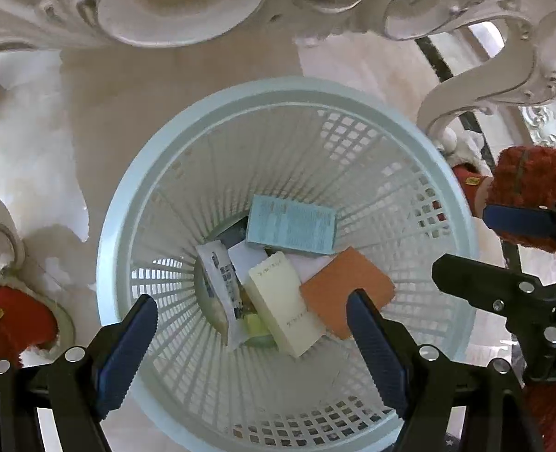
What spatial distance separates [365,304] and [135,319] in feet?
0.28

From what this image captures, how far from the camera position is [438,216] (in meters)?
0.20

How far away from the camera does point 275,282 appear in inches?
10.90

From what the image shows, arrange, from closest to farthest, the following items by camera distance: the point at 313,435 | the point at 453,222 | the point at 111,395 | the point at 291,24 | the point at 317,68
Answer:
the point at 111,395 → the point at 291,24 → the point at 313,435 → the point at 453,222 → the point at 317,68

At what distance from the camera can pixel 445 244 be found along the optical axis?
0.20 m

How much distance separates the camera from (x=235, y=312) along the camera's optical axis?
280 millimetres

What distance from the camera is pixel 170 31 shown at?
8.7cm

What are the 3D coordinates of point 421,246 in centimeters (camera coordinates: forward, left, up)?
(22.0, -12.3, -1.8)

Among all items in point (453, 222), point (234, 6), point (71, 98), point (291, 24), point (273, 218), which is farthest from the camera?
point (71, 98)

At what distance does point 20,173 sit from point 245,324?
1.354 ft

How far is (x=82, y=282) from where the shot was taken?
307 millimetres

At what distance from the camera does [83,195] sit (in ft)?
1.07

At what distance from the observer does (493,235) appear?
499 millimetres

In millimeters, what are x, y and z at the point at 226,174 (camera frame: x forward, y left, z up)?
(207, 38, 39)

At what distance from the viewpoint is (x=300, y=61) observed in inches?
17.76

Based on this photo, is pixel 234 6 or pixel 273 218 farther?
pixel 273 218

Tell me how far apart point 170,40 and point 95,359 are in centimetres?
12.0

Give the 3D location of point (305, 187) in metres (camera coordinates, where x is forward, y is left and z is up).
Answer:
(0.273, -0.027, 0.037)

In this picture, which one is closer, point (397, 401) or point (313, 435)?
point (397, 401)

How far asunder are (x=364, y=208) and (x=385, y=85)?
377mm

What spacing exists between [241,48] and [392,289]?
448 millimetres

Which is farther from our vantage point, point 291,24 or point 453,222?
point 453,222

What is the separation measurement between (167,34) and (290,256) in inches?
9.19
